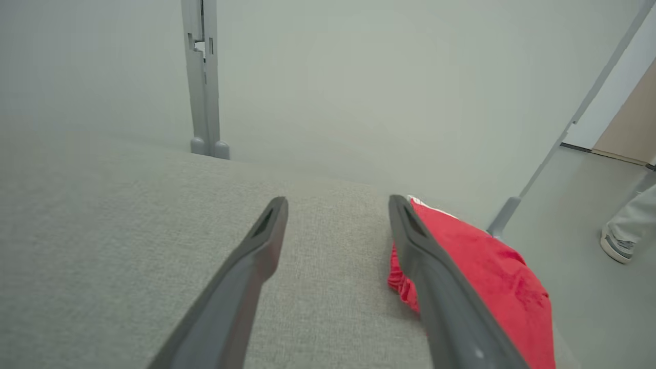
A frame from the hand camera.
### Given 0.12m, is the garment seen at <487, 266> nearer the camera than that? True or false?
false

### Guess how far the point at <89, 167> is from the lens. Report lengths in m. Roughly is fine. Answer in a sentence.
From the viewpoint of this photo, the point at <89, 167> is 0.32m away.

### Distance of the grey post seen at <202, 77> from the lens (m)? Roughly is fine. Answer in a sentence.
In camera coordinates, the grey post seen at <202, 77> has a depth of 0.63m.

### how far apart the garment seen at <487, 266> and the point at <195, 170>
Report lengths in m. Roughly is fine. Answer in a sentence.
The point at <195, 170> lies at a distance from the garment seen at <487, 266> of about 0.39m.

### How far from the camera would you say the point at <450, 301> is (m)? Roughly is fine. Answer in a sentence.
The range from the camera to the point at <450, 301> is 0.06m.

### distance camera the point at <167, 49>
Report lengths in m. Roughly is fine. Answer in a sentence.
The estimated depth of the point at <167, 49> from the camera is 0.60m.

